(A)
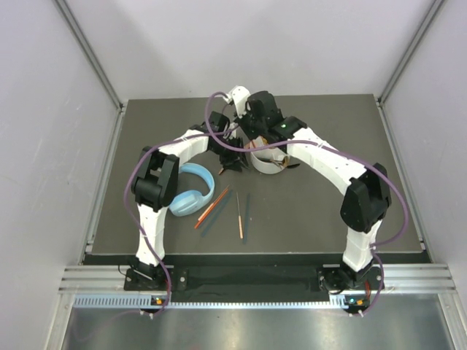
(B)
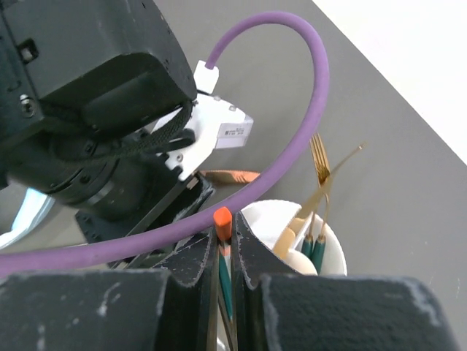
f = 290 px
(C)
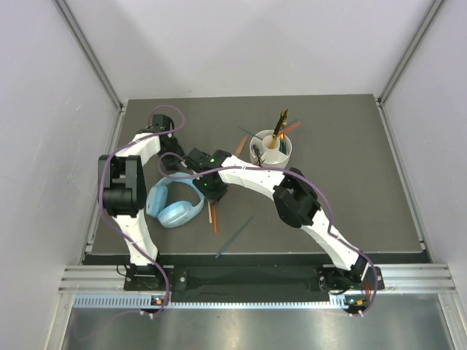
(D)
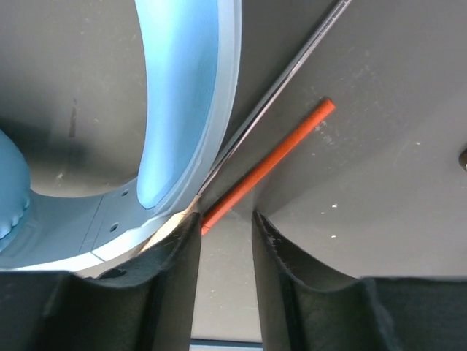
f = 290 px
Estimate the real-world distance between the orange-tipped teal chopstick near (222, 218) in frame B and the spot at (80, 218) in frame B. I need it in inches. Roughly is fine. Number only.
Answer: 6
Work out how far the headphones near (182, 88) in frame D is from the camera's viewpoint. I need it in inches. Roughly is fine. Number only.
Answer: 3
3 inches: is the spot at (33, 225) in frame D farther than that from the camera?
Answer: yes
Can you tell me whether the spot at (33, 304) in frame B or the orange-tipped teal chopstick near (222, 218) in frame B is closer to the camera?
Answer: spot at (33, 304) in frame B
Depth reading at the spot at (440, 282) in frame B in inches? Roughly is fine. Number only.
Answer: 16
